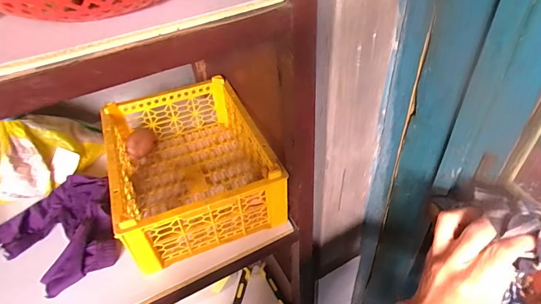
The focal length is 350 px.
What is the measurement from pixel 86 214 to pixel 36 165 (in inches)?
5.54

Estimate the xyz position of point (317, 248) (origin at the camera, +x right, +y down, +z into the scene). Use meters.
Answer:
(0.087, 0.177, 0.637)

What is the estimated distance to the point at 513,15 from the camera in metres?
0.296

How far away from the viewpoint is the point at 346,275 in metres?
0.760

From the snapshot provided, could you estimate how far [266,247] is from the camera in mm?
531

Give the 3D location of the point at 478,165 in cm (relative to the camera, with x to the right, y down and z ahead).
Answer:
(24.0, 1.6, 40.0)

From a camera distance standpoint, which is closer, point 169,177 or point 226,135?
point 169,177

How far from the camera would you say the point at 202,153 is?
2.217 feet

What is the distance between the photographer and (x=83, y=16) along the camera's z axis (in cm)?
26.9

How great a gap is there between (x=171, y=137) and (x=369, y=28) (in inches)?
17.77

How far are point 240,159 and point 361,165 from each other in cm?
22.0

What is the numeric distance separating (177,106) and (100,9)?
42.3 centimetres

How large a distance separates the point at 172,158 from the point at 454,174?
18.84 inches

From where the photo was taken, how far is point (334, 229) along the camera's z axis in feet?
2.078

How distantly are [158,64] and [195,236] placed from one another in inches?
11.41

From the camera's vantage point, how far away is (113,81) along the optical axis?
268 millimetres

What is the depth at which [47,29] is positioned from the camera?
0.388m

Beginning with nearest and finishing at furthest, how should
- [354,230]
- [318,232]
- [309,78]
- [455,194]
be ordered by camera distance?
1. [309,78]
2. [455,194]
3. [318,232]
4. [354,230]

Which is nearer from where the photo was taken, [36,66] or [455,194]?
[36,66]

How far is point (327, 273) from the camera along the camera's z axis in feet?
2.342

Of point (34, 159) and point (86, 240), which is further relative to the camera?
point (34, 159)

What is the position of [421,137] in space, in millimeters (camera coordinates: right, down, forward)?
(198, -19, 457)

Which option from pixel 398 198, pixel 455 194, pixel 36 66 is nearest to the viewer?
pixel 36 66
